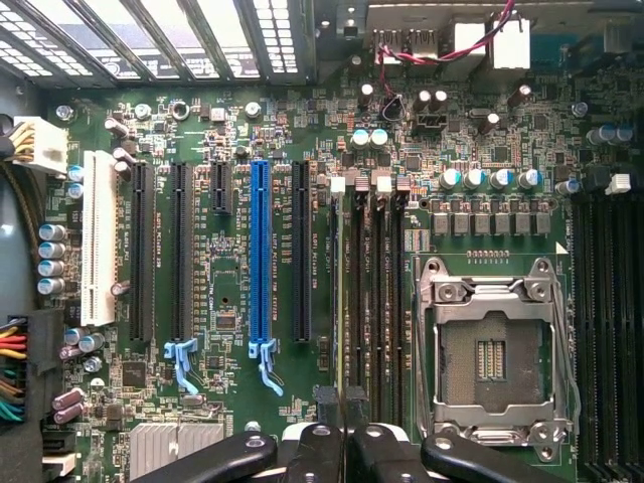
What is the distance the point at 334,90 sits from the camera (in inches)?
8.28

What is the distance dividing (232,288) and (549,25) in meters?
0.203

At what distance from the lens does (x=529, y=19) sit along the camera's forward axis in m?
0.183

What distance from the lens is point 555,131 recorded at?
0.683 ft

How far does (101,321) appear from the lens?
0.194 meters

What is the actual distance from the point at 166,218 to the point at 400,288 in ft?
0.419

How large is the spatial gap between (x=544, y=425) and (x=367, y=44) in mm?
212

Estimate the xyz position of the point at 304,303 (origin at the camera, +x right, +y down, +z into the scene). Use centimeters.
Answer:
(-0.8, 2.9, 20.1)

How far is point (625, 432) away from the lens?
199mm

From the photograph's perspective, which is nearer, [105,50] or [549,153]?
[105,50]

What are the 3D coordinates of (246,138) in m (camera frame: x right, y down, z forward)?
(-0.040, -0.057, 0.210)

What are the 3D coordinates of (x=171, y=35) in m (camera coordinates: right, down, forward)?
(-0.063, -0.089, 0.166)

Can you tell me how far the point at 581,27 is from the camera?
19.0 cm

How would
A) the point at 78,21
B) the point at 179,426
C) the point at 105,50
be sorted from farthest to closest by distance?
the point at 179,426 → the point at 105,50 → the point at 78,21

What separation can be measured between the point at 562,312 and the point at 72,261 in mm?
258

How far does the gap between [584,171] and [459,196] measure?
0.223ft

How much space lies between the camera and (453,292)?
0.656ft

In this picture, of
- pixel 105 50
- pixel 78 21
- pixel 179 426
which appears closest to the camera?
pixel 78 21

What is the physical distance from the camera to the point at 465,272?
205mm

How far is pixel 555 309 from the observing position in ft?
0.659

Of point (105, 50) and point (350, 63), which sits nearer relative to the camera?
point (105, 50)

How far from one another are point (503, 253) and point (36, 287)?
246 mm

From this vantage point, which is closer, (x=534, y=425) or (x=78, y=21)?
(x=78, y=21)
